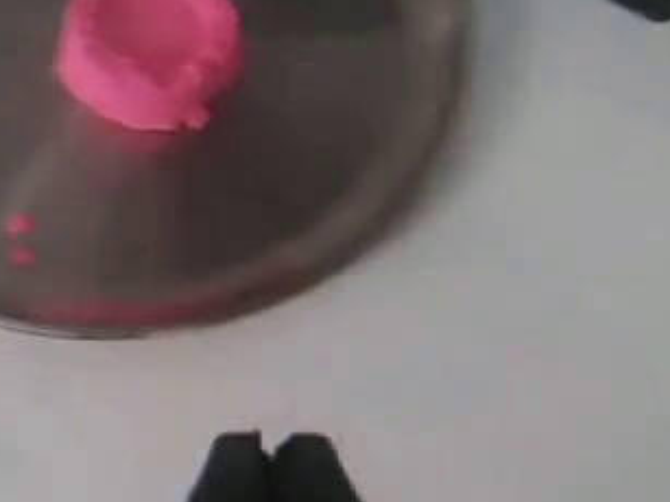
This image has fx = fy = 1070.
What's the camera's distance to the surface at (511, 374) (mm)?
Around 371 mm.
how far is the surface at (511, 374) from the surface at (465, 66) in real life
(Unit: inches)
approx 4.8 in
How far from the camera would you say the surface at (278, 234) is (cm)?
The depth is 38.5 cm.
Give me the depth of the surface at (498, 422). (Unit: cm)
36.3 cm from the camera.
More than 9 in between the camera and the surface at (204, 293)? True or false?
True.
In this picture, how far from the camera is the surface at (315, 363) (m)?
I'd estimate 0.365 m.
